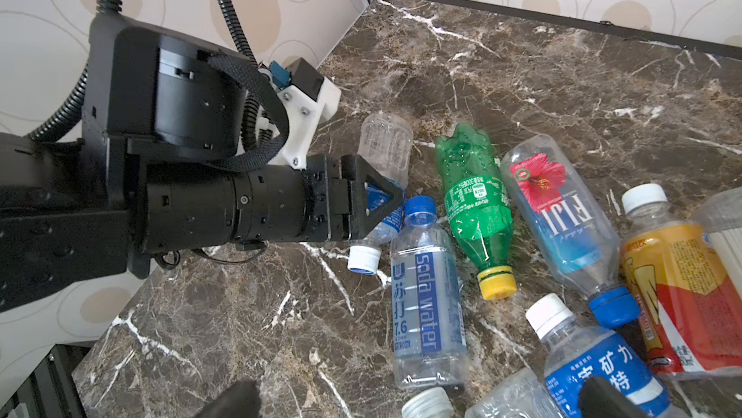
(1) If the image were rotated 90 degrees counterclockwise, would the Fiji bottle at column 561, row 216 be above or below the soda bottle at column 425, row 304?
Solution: Above.
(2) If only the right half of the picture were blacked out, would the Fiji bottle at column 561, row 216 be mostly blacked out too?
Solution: Yes.
